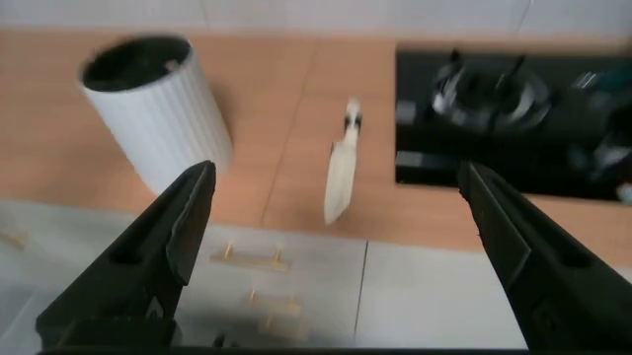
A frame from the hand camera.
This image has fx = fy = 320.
**Depth reading at the knife at x=343, y=173?
[1] 6.5in
[2] 18.6in
[3] 11.0in
[4] 31.3in**
[2]

**Give me the depth of the surface at x=622, y=251.
[1] 3.9in
[2] 1.9in
[3] 16.1in
[4] 7.9in**
[3]

**is the camera less than 6in away from the surface at x=514, y=290
[1] No
[2] Yes**
[2]

**what is distance of the surface at x=415, y=204 to the camera
[1] 68.7in
[2] 17.0in
[3] 34.2in**
[2]

**Camera-to-surface at x=239, y=322 range?
[1] 28.7in
[2] 46.7in**
[1]

**I want to know how far the knife at x=343, y=173 is from the surface at x=475, y=128.
[1] 5.6in
[2] 15.1in
[3] 9.2in
[4] 24.7in**
[3]

